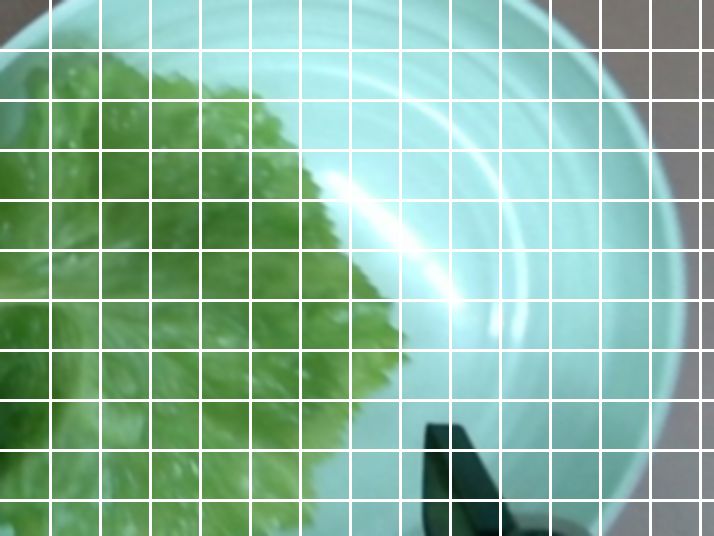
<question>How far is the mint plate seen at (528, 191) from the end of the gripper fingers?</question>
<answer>109 mm</answer>
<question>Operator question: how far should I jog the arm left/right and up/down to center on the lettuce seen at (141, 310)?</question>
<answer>17 mm left / 29 mm up</answer>
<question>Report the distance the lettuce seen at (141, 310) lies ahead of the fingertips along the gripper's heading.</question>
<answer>23 mm</answer>
